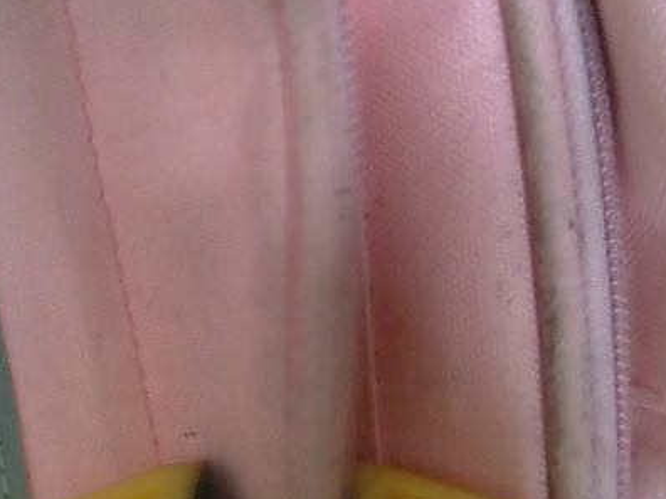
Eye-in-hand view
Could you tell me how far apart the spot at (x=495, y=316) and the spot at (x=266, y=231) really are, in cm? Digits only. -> 2.9
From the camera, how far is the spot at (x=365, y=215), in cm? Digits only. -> 8.1
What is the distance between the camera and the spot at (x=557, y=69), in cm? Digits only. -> 7.9
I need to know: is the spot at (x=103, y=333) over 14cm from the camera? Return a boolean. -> False
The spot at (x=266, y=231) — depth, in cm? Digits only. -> 7.7
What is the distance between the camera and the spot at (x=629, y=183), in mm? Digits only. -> 92
